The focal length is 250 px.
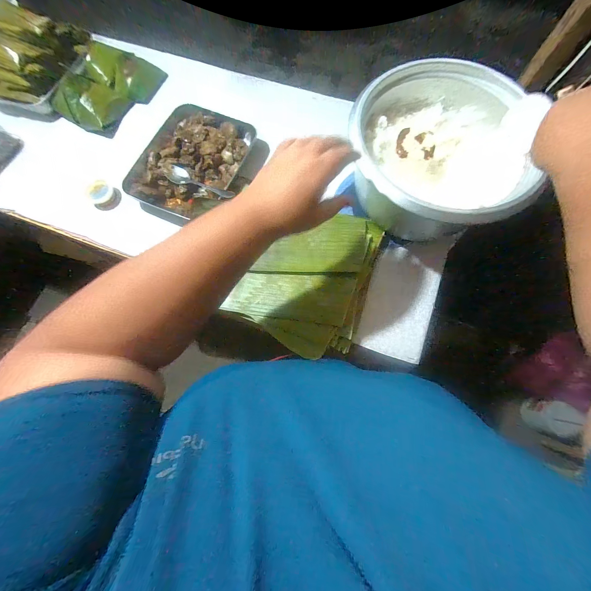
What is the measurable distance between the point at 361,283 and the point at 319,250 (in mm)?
97

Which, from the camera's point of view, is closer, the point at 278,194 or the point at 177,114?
the point at 278,194

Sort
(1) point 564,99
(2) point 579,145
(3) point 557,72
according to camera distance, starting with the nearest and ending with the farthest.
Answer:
(2) point 579,145, (1) point 564,99, (3) point 557,72

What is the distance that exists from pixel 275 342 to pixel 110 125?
24.28 inches

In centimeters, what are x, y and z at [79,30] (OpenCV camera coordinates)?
(-52.4, -64.4, 61.0)

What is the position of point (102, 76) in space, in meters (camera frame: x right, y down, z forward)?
(-0.445, -0.504, 0.580)

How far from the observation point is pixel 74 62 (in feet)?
1.885

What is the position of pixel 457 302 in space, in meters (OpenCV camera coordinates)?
(0.280, 0.012, 0.436)

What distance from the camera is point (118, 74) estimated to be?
0.566 meters

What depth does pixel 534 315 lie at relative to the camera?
34.5 centimetres

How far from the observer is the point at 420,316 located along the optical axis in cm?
46.0

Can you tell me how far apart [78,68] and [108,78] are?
0.064 metres

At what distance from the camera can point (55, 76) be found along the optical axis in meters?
0.565

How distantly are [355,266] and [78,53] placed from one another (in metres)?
0.794

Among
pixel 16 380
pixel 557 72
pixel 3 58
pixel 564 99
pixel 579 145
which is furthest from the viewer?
pixel 3 58

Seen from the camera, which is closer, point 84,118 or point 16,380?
point 16,380

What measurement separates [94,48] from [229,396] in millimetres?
849

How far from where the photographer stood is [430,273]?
47.7cm

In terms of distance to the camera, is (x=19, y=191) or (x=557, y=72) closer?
(x=557, y=72)

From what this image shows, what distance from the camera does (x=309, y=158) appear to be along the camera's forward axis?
0.269 m

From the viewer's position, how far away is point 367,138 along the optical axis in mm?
422

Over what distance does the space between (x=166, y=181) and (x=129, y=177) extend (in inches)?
2.66

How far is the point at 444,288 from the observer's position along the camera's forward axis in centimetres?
46.0
